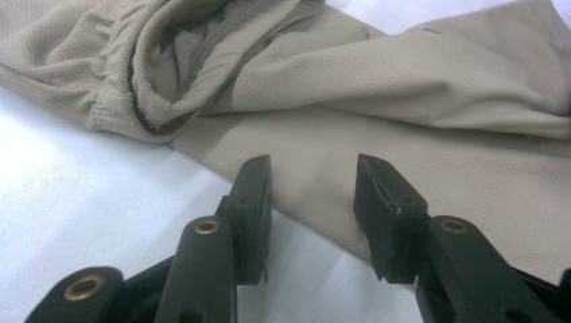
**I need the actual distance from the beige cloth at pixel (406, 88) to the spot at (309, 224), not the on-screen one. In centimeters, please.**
5.6 cm.

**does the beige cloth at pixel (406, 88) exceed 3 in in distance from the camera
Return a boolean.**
True

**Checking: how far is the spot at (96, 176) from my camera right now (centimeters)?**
11.2 cm.

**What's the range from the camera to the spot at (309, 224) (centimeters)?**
9.7 cm.

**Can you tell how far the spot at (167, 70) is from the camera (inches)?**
5.0 in.

